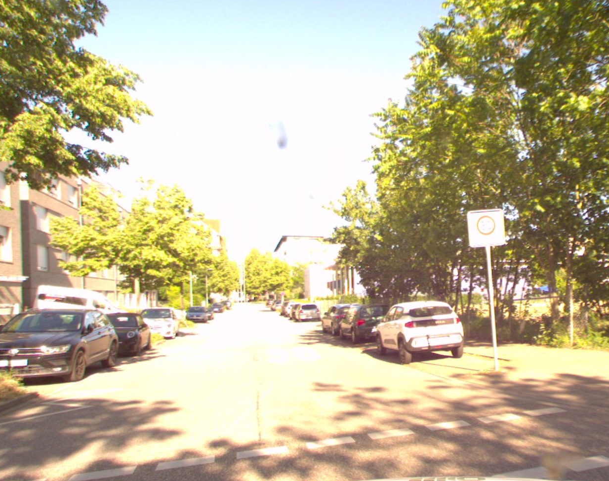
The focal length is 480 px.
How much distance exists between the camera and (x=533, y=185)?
39.3ft

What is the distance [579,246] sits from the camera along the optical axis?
480 inches

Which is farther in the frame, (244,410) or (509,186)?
(509,186)

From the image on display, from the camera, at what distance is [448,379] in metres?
8.37

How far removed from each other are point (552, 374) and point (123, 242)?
66.7ft

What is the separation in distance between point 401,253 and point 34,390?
47.7 feet

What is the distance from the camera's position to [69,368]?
1188 cm

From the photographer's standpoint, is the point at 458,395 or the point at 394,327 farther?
the point at 394,327

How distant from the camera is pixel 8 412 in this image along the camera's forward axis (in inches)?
351

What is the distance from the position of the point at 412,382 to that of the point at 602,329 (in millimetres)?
5645

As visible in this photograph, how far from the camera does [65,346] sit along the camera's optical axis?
12.0 metres

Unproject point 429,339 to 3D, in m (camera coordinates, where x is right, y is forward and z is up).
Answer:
(2.98, 10.96, -2.30)

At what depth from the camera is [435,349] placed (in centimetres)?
1163

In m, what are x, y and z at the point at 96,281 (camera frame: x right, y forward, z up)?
(-19.03, 53.79, -4.28)

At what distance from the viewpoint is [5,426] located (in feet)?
24.9

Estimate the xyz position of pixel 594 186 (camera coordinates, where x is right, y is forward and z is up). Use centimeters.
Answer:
(736, 1102, 149)

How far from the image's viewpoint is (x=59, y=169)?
8764mm

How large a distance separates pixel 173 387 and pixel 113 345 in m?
5.51

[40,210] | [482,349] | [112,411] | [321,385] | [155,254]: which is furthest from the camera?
[40,210]

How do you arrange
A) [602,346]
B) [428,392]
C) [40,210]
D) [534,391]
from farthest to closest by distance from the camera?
1. [40,210]
2. [602,346]
3. [428,392]
4. [534,391]

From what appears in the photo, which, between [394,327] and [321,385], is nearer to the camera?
[321,385]

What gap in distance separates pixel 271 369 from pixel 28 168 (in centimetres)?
614

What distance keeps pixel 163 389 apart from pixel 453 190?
1089 cm
